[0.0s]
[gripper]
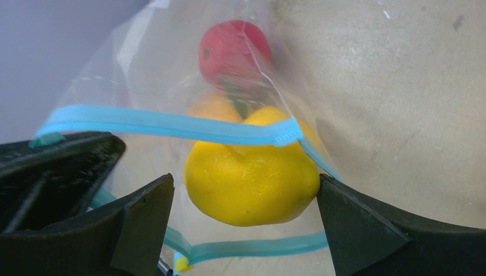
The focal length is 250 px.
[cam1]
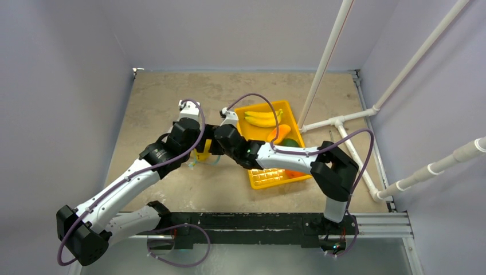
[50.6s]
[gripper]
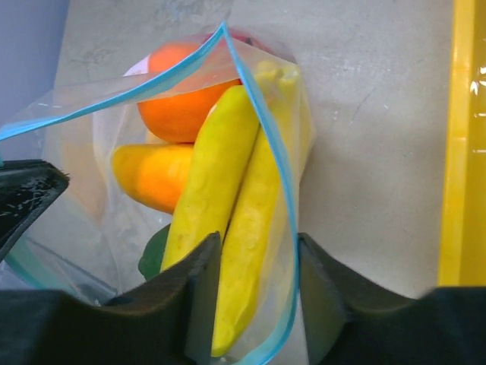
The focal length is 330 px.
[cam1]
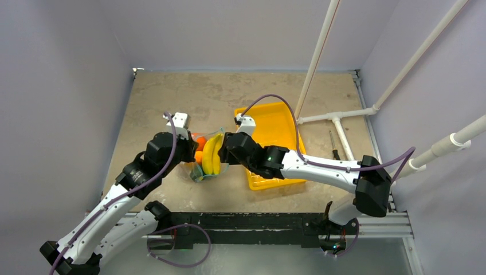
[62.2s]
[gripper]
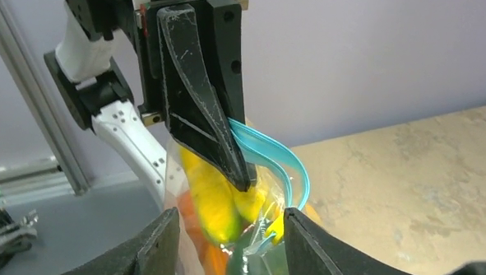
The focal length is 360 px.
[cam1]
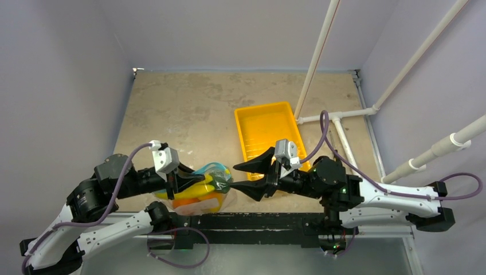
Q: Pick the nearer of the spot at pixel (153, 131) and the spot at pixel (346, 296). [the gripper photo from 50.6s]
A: spot at pixel (346, 296)
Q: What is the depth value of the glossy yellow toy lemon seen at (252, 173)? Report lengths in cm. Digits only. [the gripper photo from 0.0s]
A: 12.0
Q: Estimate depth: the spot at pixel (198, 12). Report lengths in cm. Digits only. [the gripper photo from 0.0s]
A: 37.6
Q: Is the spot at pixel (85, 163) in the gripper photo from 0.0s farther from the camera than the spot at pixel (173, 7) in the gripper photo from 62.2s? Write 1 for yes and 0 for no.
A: 0
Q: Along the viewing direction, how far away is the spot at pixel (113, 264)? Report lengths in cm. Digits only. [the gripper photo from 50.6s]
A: 43.8
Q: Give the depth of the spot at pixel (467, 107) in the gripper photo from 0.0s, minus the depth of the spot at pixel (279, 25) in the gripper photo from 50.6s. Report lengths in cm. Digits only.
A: -14.6
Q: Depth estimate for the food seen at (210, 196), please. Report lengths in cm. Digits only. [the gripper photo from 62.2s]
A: 26.1
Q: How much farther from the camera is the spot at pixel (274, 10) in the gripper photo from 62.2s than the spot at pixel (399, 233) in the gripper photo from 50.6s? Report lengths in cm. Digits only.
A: 40.5
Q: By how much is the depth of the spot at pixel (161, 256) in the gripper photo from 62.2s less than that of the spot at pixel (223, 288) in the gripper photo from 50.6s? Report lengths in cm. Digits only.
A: 9.4
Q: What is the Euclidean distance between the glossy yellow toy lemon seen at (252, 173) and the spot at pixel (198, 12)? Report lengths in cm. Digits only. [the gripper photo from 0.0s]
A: 34.0
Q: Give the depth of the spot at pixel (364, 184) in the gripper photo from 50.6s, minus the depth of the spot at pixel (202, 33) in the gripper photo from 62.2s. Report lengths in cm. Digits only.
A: 4.2
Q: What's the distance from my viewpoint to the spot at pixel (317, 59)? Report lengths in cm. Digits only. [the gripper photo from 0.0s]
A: 25.7
